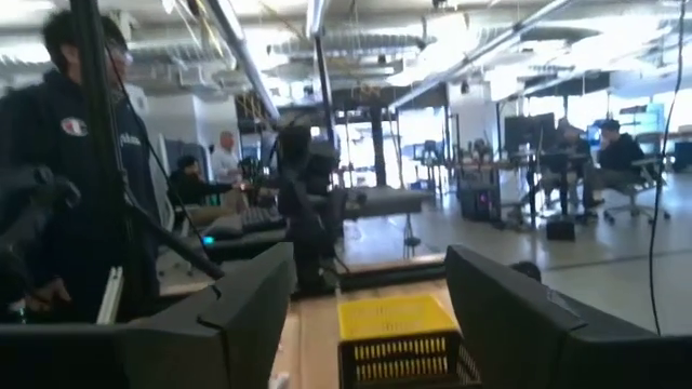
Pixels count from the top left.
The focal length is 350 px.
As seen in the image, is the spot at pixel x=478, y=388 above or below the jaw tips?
Below.

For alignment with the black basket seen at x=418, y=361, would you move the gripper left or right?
Right.

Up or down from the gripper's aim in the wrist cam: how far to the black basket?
Down by 0.290 m.

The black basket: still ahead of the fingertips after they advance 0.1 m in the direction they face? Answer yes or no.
Yes.

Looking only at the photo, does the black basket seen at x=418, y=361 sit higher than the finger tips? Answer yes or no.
No.

